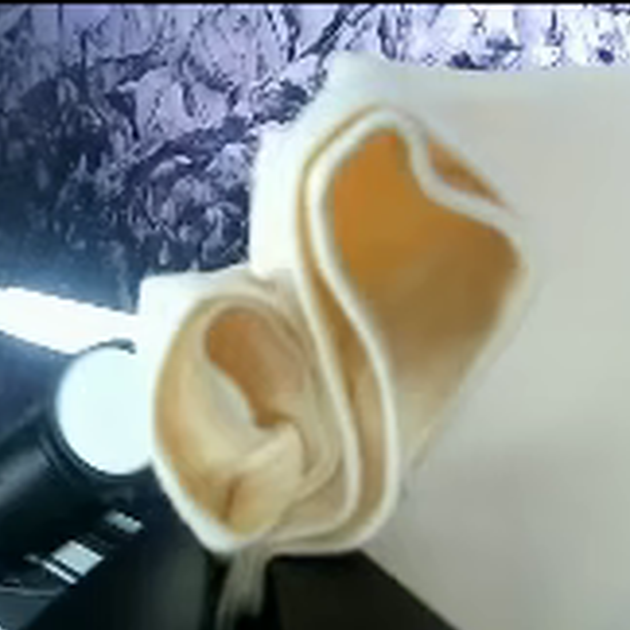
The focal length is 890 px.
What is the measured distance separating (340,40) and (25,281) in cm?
41.4

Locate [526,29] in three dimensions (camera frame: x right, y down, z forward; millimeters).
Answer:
(112, -153, 509)

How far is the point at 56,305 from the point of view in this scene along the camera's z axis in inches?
31.61

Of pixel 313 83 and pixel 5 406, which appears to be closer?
pixel 313 83

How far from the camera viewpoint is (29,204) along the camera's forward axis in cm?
84.6

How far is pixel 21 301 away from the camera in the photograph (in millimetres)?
846

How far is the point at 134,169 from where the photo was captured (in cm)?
73.2

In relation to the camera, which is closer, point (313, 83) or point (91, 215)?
point (313, 83)

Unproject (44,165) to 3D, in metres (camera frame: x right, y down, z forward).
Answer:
(-0.253, -0.141, 0.829)

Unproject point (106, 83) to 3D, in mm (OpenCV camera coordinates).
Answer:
(-177, -198, 763)

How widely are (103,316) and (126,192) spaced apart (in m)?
0.11

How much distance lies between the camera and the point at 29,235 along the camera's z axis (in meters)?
0.84

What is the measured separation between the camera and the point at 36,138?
84.0 cm

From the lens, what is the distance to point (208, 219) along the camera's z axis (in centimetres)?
66.6

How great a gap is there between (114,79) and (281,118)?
0.21m

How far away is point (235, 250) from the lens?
64.2cm

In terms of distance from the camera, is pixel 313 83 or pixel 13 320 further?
pixel 13 320

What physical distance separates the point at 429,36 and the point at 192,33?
0.22 m

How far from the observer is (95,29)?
0.78 meters

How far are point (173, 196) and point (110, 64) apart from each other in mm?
151

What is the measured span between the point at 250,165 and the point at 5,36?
0.41m
